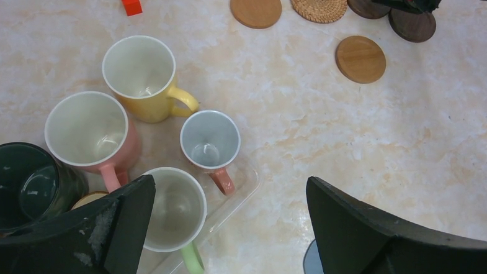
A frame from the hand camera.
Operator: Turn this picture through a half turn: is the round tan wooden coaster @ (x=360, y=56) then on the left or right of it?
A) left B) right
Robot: A
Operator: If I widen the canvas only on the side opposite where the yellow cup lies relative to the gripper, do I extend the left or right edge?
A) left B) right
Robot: B
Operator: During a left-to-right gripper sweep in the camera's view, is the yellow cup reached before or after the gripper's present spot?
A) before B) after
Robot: A
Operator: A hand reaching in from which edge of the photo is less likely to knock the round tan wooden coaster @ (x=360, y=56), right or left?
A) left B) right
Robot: A
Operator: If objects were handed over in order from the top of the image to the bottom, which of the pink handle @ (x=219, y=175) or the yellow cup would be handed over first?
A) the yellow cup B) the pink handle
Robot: A
